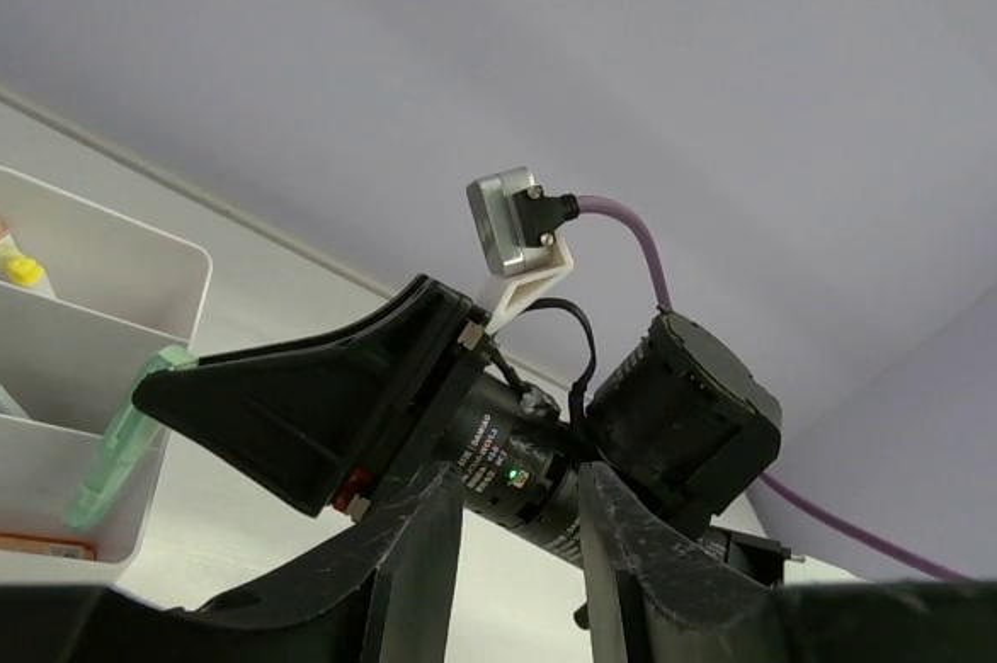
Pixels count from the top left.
For the fingertips to be even with the smooth white plastic box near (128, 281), the arm must advance 6.8 in.
Depth-wise, along the approach, the mint-green marker lies in front of the fingers by 2.7 in.
Relative to the gripper, the smooth white plastic box is on the left.
Measured sideways from the fingers, the position of the mint-green marker is 6.0 in left.
